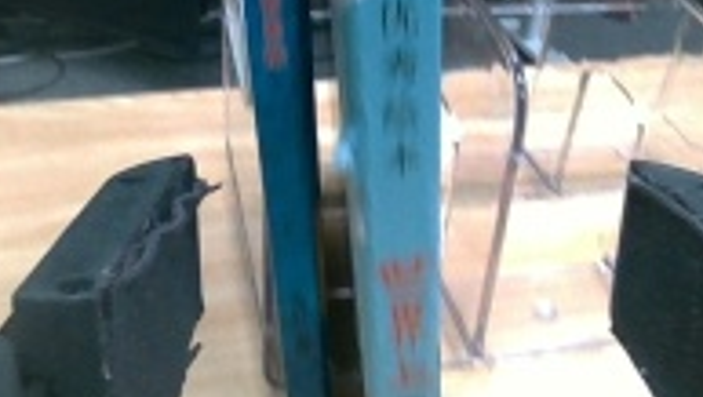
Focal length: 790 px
Quick one: depth of the surface at <384, 74>?
A) 7.7 cm B) 36.1 cm C) 16.7 cm D) 3.6 cm
A
Which has the larger distance to the camera, the surface at <191, 63> or the surface at <690, 74>?
A) the surface at <191, 63> B) the surface at <690, 74>
A
What's the camera's distance to the surface at <369, 322>?
A) 5.4 cm B) 18.0 cm C) 3.0 cm D) 9.9 cm
D
Compared with the surface at <475, 304>, is the surface at <664, 267> farther from the camera?
A) No B) Yes
A
how far the surface at <384, 74> from the surface at <369, 322>
A) 7.3 cm B) 3.5 cm
B
Depth reading at the surface at <111, 169>?
A) 80.5 cm B) 39.1 cm C) 19.0 cm
B
Please give distance of the surface at <191, 63> from the surface at <690, 74>.
A) 547.6 cm B) 986.6 cm C) 168.7 cm D) 304.0 cm
C
